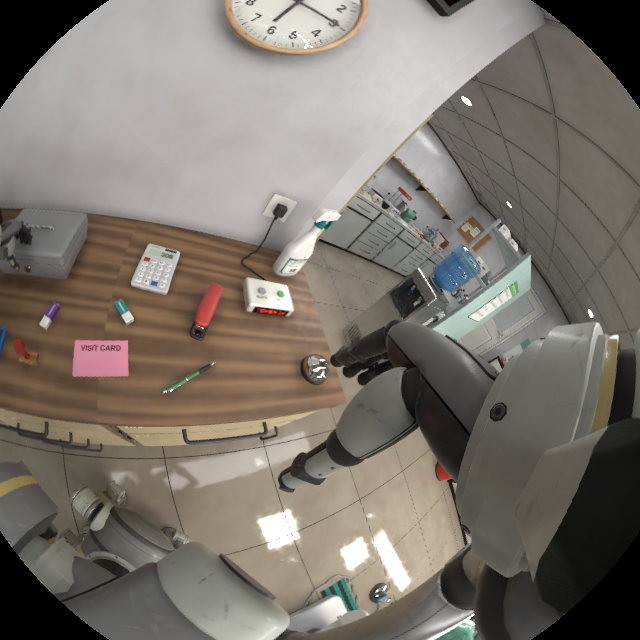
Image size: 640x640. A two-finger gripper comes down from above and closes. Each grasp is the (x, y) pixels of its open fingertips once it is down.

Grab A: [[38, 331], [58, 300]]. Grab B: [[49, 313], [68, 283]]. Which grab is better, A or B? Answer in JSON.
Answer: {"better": "A", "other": "finger_hits_object"}

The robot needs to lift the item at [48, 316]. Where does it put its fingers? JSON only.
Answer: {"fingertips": [[39, 331], [60, 301]]}

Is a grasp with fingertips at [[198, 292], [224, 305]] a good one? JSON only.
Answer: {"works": true}

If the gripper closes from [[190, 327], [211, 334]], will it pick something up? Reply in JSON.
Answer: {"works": false, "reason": "off_balance"}

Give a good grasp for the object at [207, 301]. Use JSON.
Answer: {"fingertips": [[196, 303], [218, 312]]}

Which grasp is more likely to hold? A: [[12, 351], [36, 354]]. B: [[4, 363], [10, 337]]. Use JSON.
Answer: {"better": "A", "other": "misses"}

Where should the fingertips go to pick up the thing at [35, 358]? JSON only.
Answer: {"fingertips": [[22, 367], [24, 338]]}

